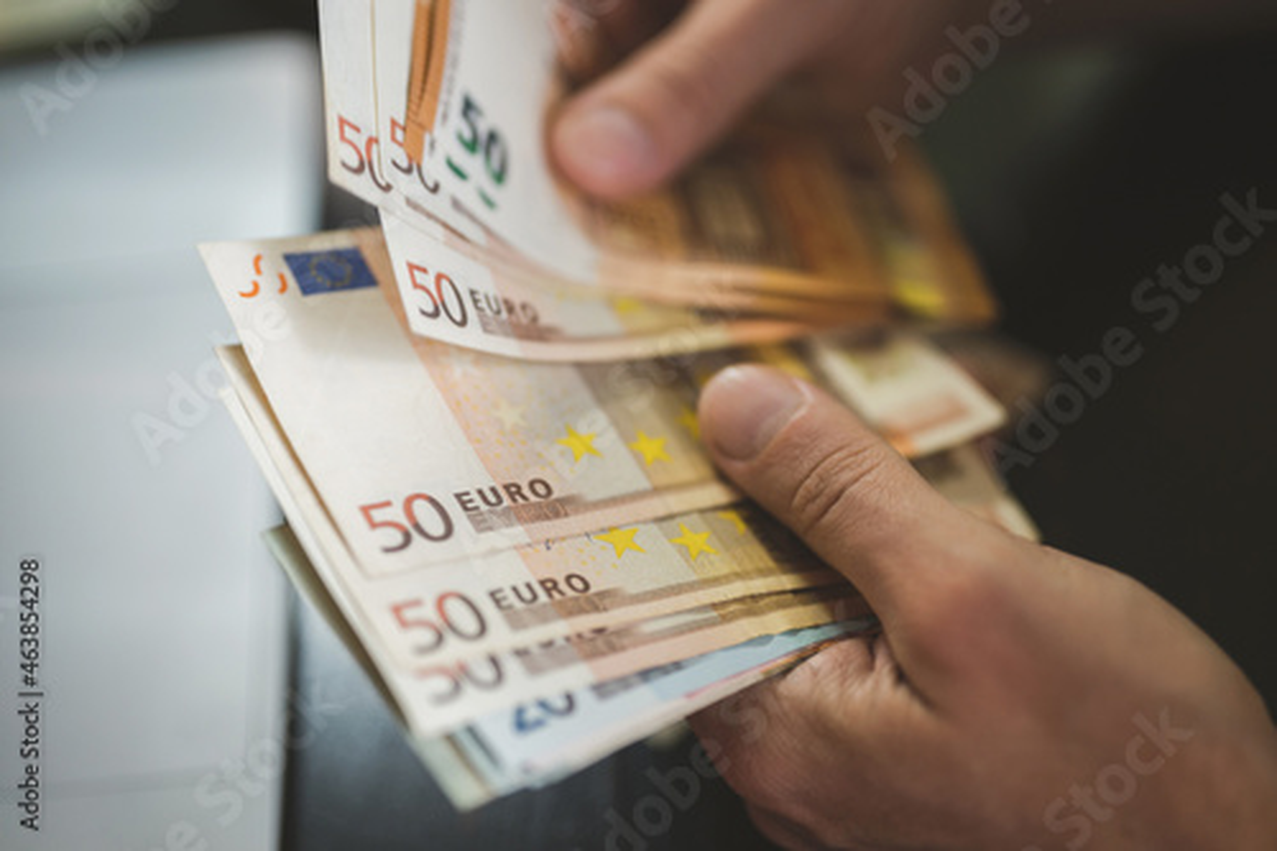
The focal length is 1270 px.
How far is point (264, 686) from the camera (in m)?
0.222
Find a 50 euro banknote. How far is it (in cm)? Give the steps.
Pixel: (494, 417)
Edge pixels: (256, 379), (992, 425)
Apparent size = sqrt((992 - 256)**2 + (425 - 379)**2) = 737 px
Real size ~ 12.5 cm
Distance = focal length * real size / apparent size = 1270 * 12.5 / 737 = 21.5 cm
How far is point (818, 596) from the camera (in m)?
0.217
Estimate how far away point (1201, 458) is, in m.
0.276
